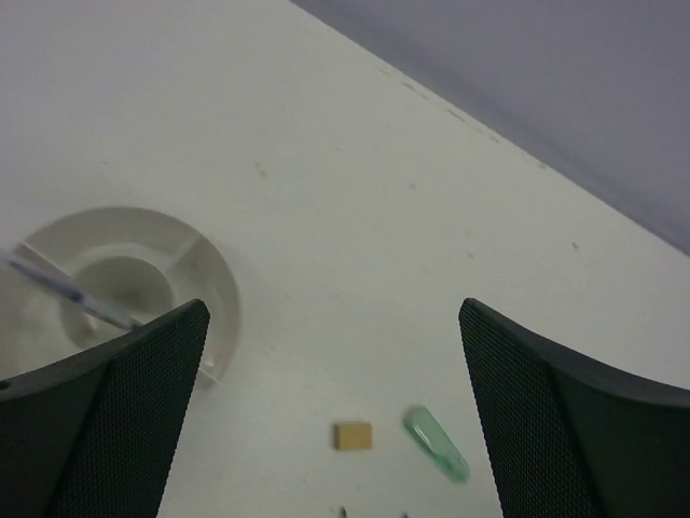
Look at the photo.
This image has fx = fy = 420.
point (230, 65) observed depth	46 centimeters
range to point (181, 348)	13 centimeters
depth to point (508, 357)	11 centimeters
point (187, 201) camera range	39 centimeters
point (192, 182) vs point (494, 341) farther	Point (192, 182)
